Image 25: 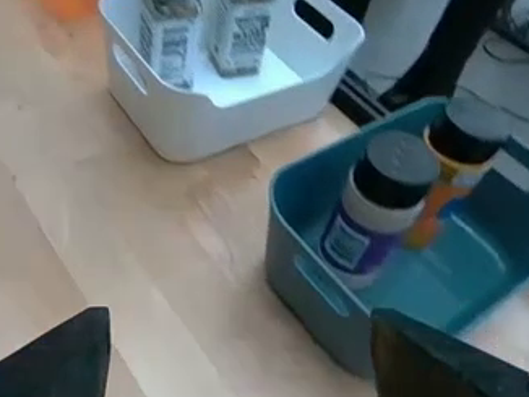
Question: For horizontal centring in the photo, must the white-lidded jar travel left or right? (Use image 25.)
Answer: right

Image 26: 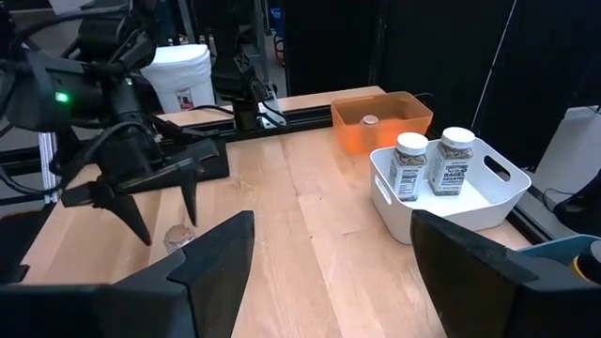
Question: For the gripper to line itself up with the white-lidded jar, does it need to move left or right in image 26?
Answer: right

